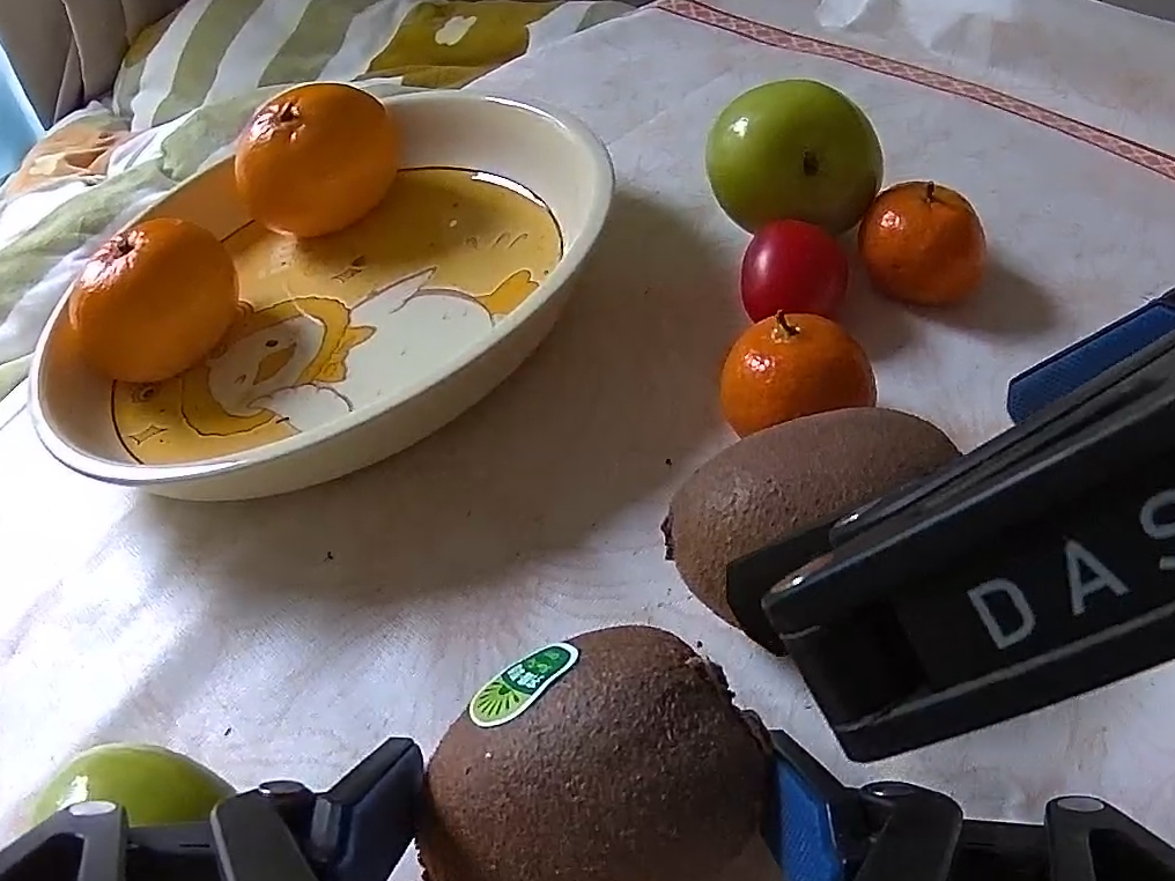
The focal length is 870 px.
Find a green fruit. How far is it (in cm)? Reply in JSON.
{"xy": [796, 149], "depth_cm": 22.5}
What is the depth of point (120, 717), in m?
0.20
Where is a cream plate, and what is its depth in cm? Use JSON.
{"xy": [371, 332], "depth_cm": 25.7}
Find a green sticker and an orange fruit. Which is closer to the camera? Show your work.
Green sticker: at (514, 693), depth ≈ 13.5 cm
Orange fruit: at (320, 155), depth ≈ 26.3 cm
Depths: 13.5 < 26.3
Answer: green sticker
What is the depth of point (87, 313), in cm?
23.4
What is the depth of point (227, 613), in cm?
21.0
